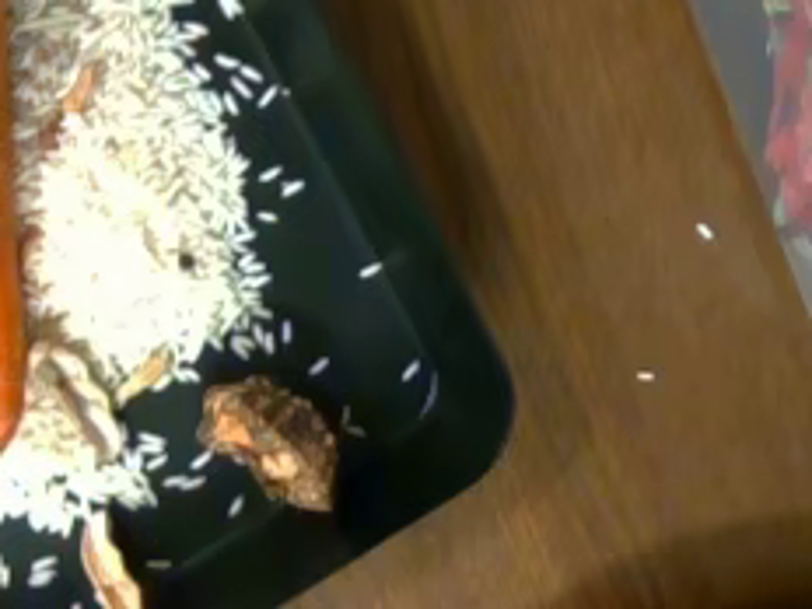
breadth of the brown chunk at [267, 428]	2.5 cm
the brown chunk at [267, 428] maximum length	4.2 cm
